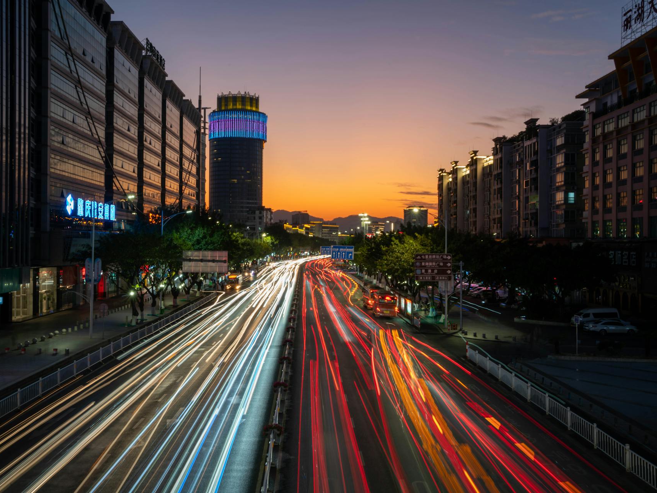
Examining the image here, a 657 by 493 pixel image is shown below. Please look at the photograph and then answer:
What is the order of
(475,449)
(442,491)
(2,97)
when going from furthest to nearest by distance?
1. (2,97)
2. (475,449)
3. (442,491)

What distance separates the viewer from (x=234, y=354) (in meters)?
31.9

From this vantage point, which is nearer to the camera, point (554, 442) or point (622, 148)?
point (554, 442)

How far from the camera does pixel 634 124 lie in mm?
52751

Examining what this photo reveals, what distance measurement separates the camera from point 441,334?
41.6 meters

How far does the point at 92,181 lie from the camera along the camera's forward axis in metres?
63.7

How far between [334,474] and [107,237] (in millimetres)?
40971

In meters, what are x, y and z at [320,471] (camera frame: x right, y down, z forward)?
(-0.24, 6.49, 14.84)

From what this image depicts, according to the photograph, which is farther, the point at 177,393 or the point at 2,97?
the point at 2,97

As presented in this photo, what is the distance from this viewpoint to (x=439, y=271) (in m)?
42.3

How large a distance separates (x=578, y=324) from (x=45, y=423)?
130 feet

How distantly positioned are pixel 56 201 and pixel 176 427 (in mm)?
43877

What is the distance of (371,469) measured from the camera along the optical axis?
15023 mm

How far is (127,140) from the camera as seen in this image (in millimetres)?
78187

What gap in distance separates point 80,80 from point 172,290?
27069mm

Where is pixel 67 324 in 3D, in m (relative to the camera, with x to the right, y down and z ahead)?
(-22.84, 6.84, 44.33)

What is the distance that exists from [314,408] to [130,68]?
7397 centimetres

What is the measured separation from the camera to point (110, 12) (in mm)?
71073

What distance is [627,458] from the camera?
50.4ft

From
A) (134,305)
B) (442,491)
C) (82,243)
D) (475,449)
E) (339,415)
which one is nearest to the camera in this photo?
(442,491)

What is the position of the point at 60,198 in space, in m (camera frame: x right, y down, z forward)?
(-28.81, -5.12, 54.46)

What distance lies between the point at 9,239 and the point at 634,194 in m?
58.2

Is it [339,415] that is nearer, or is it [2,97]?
[339,415]
